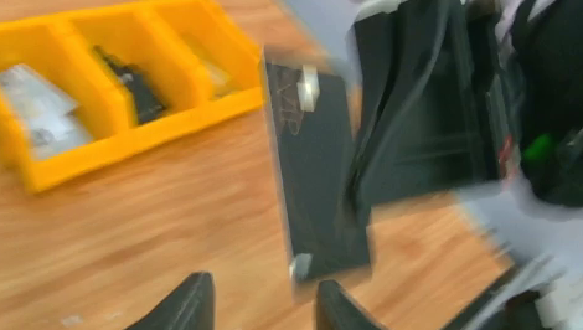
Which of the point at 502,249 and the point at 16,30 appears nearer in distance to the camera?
the point at 16,30

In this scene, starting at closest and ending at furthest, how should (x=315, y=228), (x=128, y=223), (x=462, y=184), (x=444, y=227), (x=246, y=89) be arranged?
(x=315, y=228)
(x=462, y=184)
(x=128, y=223)
(x=246, y=89)
(x=444, y=227)

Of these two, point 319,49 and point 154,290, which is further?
point 319,49

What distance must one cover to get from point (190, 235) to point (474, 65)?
41.6cm

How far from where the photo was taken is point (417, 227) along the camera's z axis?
81.0 centimetres

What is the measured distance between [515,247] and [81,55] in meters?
0.76

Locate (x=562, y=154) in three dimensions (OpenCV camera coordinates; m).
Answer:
(0.163, -0.006, 0.334)

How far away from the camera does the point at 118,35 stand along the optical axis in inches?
27.51

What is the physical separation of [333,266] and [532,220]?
0.82 metres

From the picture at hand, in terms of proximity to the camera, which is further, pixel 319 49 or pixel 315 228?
pixel 319 49

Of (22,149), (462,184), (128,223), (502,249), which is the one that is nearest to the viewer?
(462,184)

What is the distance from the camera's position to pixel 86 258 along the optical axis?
52.7 centimetres

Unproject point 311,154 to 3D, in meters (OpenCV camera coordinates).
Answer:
(0.007, -0.003, 0.197)

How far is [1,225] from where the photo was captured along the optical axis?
50.7cm

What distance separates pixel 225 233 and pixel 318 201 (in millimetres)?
452

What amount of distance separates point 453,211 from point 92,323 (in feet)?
1.98

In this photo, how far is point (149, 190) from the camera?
619mm

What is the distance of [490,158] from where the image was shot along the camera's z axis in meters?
0.26

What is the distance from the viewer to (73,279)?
0.51m

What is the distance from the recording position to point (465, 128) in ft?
0.85

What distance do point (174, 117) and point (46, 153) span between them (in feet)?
0.51

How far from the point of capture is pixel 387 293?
696 millimetres

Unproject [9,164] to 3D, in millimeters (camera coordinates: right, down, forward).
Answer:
(-296, -1, 545)
